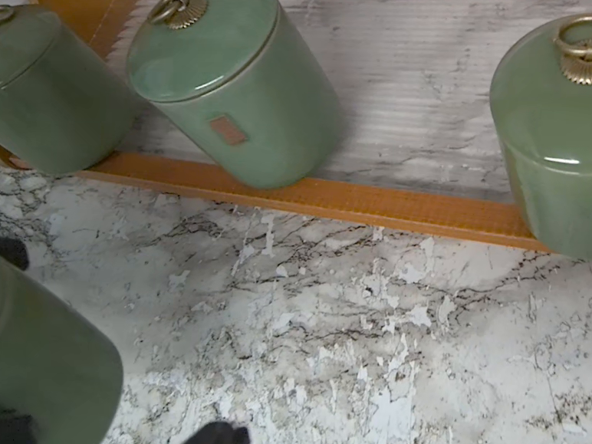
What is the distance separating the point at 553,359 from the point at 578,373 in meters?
0.01

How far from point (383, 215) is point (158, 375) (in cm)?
16.2

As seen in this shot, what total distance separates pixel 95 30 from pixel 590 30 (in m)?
0.40

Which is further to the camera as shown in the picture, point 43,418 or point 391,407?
point 391,407

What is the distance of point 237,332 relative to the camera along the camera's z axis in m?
0.33

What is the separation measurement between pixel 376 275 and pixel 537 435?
0.379 feet

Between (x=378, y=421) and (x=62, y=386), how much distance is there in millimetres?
134

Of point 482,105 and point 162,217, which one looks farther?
point 162,217

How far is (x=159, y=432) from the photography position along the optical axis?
338mm

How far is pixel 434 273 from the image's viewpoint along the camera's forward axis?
281 millimetres

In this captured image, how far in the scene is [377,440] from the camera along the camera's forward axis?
10.61 inches

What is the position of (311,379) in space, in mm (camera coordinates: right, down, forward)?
(12, 78, 299)

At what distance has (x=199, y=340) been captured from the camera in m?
0.35

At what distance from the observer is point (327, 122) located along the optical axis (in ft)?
1.01

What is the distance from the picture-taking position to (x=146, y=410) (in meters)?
0.35

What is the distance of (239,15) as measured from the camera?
260 mm

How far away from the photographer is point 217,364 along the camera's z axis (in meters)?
0.33

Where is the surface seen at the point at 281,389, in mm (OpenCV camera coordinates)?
(-3, 83, 307)

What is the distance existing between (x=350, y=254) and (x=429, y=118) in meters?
0.09

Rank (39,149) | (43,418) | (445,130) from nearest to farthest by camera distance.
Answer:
(43,418)
(445,130)
(39,149)

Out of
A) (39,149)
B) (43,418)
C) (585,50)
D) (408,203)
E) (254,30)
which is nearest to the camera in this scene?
(585,50)

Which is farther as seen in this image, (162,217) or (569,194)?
(162,217)

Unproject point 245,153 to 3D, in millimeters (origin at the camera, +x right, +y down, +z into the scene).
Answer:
(-23, -35, 295)
